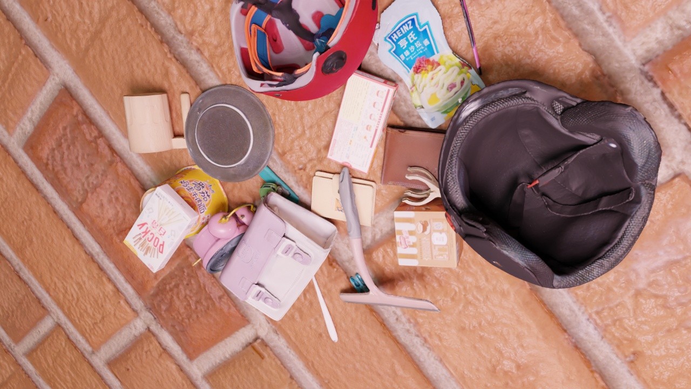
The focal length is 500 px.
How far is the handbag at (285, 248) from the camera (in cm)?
87.9
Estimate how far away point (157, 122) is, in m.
0.89
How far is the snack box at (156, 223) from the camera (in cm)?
89.4
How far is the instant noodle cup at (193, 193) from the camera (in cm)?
95.0
